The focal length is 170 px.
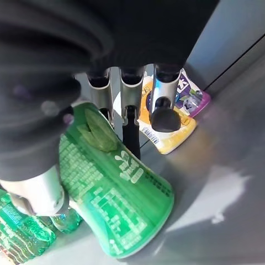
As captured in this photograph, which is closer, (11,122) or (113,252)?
(11,122)

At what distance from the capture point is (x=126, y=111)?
0.151 m

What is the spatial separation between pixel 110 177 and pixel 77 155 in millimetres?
25

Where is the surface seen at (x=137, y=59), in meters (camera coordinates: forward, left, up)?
(0.087, -0.002, 0.035)

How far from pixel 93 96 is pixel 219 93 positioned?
0.228 m

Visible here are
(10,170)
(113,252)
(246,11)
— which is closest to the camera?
(10,170)

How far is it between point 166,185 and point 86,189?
0.181 ft

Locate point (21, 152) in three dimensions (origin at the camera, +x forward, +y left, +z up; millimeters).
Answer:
(64, 43, -8)

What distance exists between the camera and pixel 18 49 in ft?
0.145

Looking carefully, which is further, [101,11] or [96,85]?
[96,85]

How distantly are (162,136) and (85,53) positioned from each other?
0.193 metres

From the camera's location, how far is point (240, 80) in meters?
0.269

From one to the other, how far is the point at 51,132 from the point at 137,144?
0.305 feet

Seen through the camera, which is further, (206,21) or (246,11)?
(246,11)

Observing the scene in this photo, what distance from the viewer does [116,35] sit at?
0.071 metres

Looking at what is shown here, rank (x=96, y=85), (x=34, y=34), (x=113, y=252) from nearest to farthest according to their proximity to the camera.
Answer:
(x=34, y=34)
(x=113, y=252)
(x=96, y=85)

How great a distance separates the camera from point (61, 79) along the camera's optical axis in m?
0.059

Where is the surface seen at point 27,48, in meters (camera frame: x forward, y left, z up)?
(0.045, 0.028, 0.022)

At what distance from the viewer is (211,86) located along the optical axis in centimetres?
30.7

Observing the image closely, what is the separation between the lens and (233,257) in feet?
0.277

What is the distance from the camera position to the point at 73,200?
0.342ft

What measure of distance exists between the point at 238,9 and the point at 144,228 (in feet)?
1.004

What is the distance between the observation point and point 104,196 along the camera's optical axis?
4.09 inches
